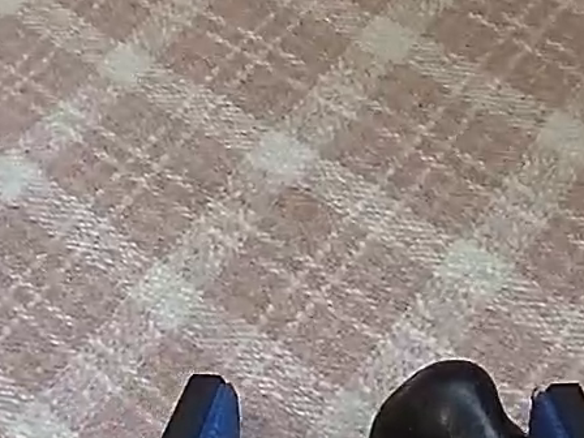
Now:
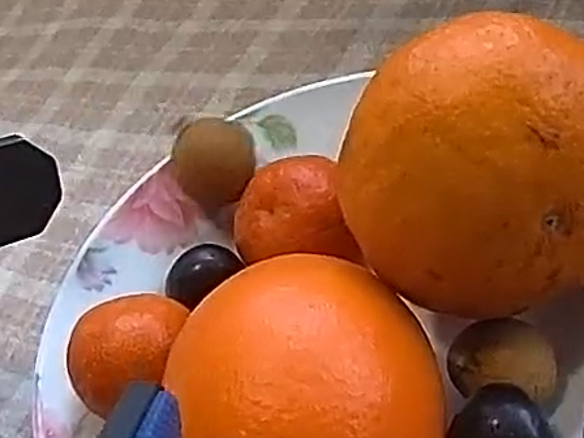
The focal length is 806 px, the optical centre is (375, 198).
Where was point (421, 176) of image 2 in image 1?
out of view
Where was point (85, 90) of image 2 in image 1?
[412, 93]
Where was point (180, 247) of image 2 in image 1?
out of view
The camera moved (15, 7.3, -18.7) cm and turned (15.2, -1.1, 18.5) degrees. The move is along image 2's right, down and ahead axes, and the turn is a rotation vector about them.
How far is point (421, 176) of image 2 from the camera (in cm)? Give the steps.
Match in image 1: out of view, so can't triangulate
Depth ≈ 16.3 cm
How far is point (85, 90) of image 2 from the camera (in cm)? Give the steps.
Match in image 1: (412, 93)
Lens distortion: too large to triangulate
Depth ≈ 36.5 cm
